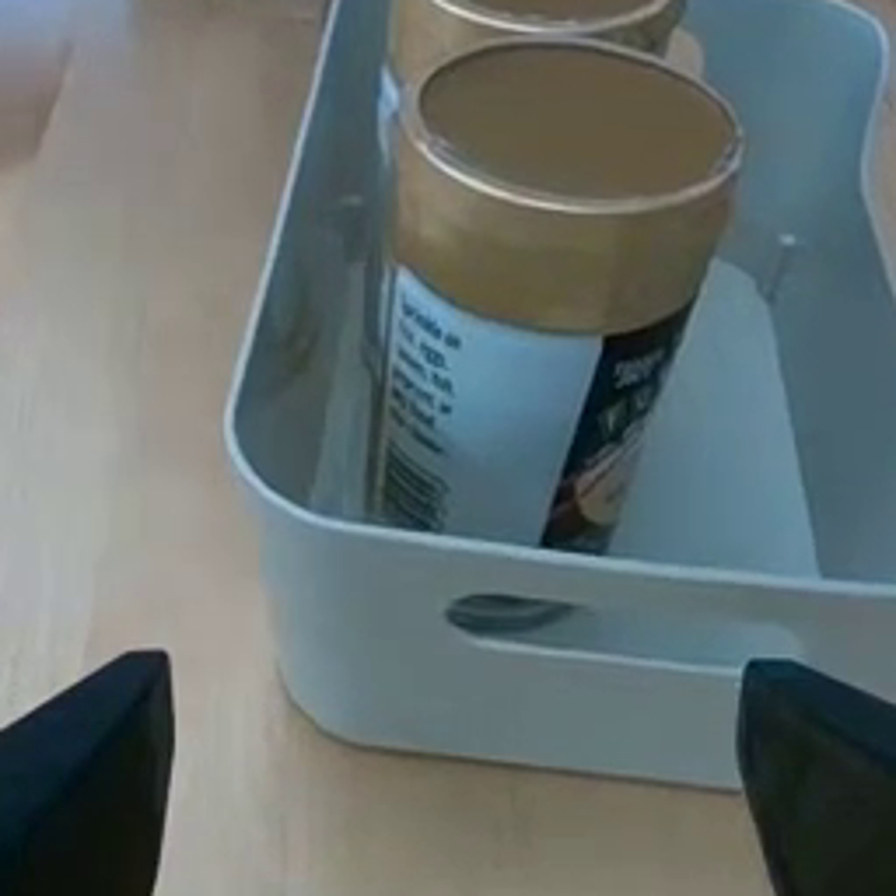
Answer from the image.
Question: Moving the white tray at (810, 551) away from the photo's centre by pushing: which side is the pusher on, left or right?
Answer: left

Question: Would the white tray at (810, 551) appear on the left or right if this photo were shown unmirrored?
Answer: right

